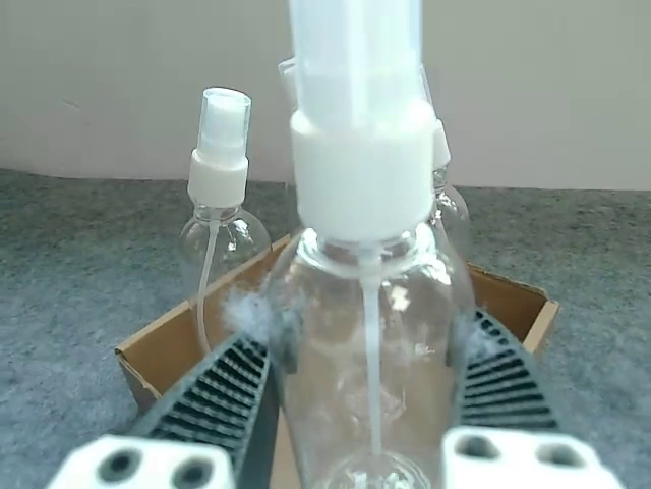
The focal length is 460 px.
Between the spot at (212, 419) and the spot at (493, 288), what's closest to the camera?
Options: the spot at (212, 419) | the spot at (493, 288)
the spot at (212, 419)
The spot at (192, 434) or the spot at (426, 39), farther from camera?
Options: the spot at (192, 434) | the spot at (426, 39)
the spot at (426, 39)
What's the z-distance of the spot at (229, 288) from the camera?
Options: 202 mm | 129 mm
202 mm
